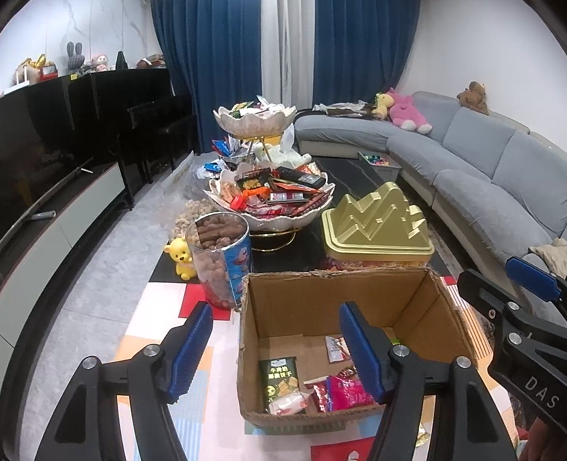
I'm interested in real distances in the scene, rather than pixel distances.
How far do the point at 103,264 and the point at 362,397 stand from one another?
1.355 metres

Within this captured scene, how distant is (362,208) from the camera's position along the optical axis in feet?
1.186

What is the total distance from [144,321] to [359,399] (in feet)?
1.215

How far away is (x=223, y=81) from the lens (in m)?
1.990

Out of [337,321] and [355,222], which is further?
[355,222]

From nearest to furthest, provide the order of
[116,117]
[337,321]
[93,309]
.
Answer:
[337,321]
[93,309]
[116,117]

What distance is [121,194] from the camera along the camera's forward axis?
4.358 ft

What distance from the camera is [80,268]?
938mm

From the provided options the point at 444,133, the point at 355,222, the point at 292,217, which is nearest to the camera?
the point at 355,222

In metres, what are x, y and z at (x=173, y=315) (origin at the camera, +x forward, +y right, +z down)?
(0.359, -0.195, 0.148)

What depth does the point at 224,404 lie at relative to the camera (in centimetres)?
24.2

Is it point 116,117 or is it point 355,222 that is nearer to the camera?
point 355,222

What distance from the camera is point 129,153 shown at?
139.2cm

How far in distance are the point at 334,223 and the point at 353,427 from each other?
0.322 m

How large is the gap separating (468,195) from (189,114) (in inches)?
98.81

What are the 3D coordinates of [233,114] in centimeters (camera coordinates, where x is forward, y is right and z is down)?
(47.0, -11.1, -26.5)

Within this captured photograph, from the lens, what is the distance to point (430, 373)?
0.061 metres

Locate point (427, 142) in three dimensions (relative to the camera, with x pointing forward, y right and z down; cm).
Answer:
(150.7, 115.7, -72.3)

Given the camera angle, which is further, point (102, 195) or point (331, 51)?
point (331, 51)

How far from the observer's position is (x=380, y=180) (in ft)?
2.719

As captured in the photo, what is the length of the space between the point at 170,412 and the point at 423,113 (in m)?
2.708

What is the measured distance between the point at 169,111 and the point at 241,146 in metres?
1.397

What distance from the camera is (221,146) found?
2.621 ft
